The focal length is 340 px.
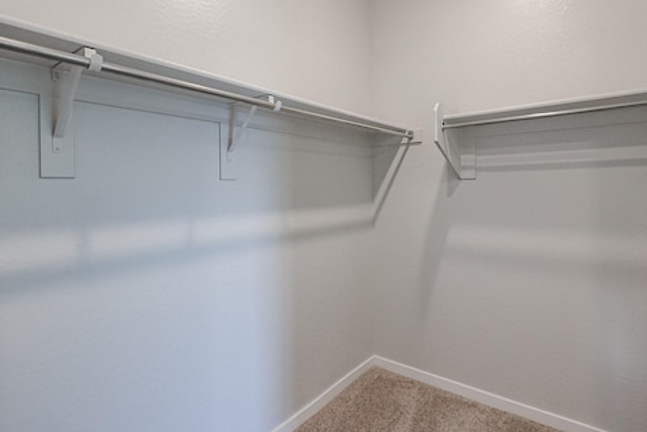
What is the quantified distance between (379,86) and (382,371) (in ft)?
6.00

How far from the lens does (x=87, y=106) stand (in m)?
1.04

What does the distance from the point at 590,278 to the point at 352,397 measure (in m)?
1.37

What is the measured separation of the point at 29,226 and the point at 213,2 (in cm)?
100

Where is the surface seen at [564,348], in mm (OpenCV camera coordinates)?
(1161, 624, 1644)

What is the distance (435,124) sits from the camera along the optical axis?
5.26ft

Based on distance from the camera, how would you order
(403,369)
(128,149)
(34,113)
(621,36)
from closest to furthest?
(34,113), (128,149), (621,36), (403,369)

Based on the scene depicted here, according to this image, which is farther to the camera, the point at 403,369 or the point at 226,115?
the point at 403,369

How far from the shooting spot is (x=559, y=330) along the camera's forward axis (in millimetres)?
1650

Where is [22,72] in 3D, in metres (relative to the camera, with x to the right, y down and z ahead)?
(-0.79, -0.38, 0.93)

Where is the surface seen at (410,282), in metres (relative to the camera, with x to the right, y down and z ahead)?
(0.54, 0.40, 2.12)

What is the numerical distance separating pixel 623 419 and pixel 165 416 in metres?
1.90

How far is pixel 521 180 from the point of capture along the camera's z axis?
1682 millimetres

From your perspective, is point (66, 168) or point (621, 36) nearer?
point (66, 168)

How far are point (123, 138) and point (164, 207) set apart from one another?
0.86 feet

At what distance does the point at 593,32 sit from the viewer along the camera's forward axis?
1.42 meters

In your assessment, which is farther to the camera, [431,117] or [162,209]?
[431,117]

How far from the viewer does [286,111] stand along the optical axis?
4.63ft

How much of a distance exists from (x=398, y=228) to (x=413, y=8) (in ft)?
4.38

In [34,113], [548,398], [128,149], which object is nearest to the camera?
[34,113]

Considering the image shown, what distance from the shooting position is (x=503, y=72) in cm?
168

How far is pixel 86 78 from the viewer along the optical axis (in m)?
1.02

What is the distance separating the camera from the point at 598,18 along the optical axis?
140 cm
